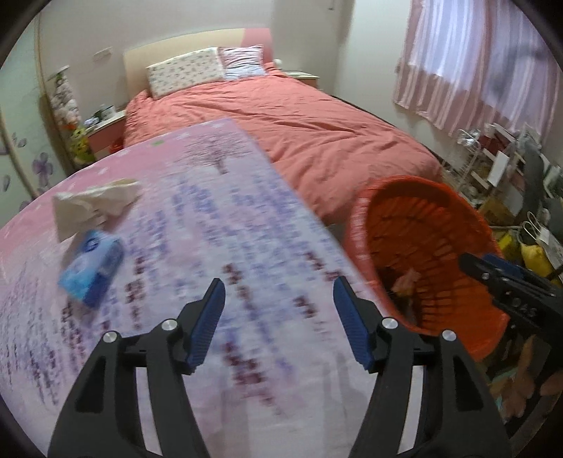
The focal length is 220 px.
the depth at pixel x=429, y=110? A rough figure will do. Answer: 159 centimeters
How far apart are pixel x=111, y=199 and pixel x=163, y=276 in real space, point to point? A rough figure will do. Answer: 12 centimeters
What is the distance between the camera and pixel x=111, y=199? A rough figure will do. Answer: 18 centimeters
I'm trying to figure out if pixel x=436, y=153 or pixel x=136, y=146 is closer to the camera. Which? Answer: pixel x=136, y=146
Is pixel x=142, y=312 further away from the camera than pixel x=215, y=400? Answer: yes
